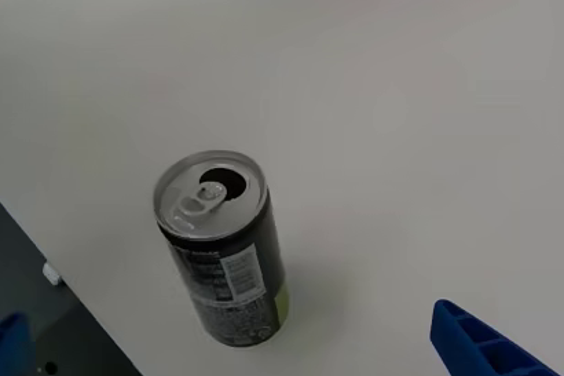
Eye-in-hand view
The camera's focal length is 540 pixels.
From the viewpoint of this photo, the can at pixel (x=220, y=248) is 23.1 centimeters away.
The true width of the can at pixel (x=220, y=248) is 5.0 centimeters.
